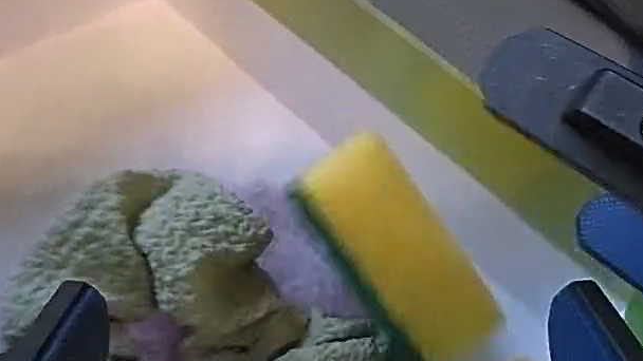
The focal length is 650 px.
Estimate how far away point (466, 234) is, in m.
0.265
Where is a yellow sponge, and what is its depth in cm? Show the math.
Location: (392, 268)
Endpoints: (354, 283), (441, 222)
Size in pixels = √((441 - 354)² + (283 - 222)²) = 106 px
True size ≈ 2.8 cm
Depth = focal length · true size / size in pixels = 650 · 2.8 / 106 = 17.2 cm
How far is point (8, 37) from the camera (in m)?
0.247
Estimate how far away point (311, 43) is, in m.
0.272
